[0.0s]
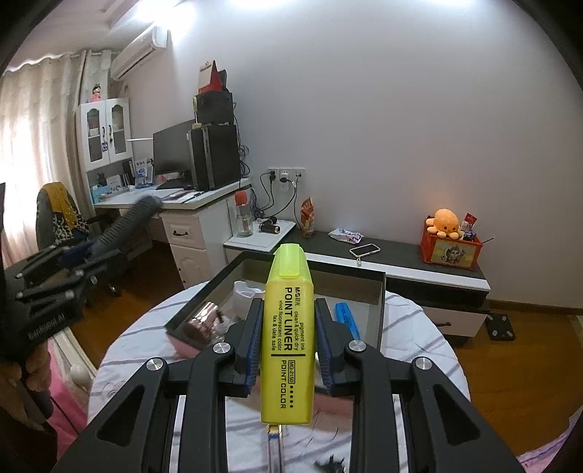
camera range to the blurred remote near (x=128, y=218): 0.170 m
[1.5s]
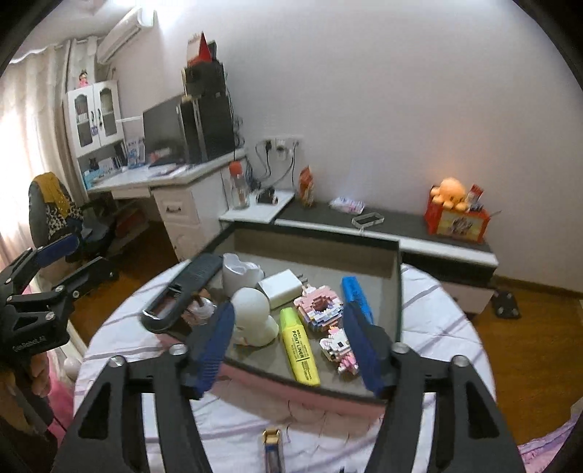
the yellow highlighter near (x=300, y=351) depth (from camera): 0.223 m
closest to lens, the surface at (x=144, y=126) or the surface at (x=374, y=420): the surface at (x=374, y=420)
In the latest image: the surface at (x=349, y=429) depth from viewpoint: 0.156 m
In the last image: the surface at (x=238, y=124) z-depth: 1.222 m
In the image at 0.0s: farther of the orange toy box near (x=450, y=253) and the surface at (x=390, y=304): the orange toy box near (x=450, y=253)
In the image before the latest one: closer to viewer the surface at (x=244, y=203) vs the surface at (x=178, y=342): the surface at (x=178, y=342)
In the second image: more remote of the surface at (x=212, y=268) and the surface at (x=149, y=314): the surface at (x=212, y=268)
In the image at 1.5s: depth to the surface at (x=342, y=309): 0.252 m
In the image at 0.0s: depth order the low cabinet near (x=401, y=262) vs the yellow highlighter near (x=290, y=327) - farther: the low cabinet
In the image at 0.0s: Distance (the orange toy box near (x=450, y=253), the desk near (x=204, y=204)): 1.279 m
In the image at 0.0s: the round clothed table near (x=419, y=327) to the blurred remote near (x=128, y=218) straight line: 0.418 m
